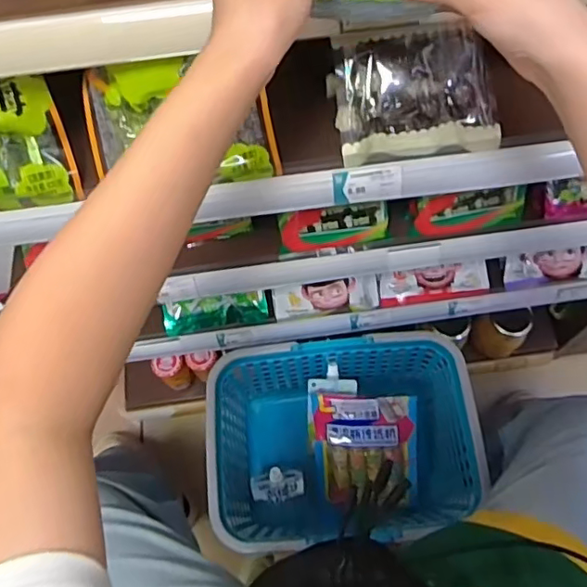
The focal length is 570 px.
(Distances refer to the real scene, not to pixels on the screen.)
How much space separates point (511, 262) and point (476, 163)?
41.6cm

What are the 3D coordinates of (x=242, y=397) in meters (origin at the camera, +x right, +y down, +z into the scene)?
(-0.088, 0.178, 0.992)

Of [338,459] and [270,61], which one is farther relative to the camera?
[338,459]

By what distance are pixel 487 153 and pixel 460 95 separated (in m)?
0.066

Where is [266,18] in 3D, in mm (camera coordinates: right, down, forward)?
(-15, -153, 309)

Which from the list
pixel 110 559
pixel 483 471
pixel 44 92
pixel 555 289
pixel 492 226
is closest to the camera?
pixel 44 92

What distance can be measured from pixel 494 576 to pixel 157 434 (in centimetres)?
82.3

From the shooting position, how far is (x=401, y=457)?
36.82 inches

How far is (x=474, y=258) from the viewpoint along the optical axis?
0.911 metres

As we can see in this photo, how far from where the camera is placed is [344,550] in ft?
1.822

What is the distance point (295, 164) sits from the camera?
1.838 ft

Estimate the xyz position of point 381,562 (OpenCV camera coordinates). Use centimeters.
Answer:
(9.0, 27.3, 59.5)

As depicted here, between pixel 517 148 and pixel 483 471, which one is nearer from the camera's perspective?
pixel 517 148

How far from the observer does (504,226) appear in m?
0.727

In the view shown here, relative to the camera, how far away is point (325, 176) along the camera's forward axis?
0.561 m

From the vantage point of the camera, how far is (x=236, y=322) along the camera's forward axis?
929 mm

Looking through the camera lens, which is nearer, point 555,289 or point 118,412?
point 555,289

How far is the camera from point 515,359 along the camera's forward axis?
3.825 ft

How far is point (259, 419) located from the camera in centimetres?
104.5

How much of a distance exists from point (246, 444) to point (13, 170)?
618 mm

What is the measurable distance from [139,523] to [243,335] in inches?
12.97

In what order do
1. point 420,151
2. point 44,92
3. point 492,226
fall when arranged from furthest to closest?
1. point 492,226
2. point 420,151
3. point 44,92

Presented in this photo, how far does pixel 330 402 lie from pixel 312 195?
1.518 feet
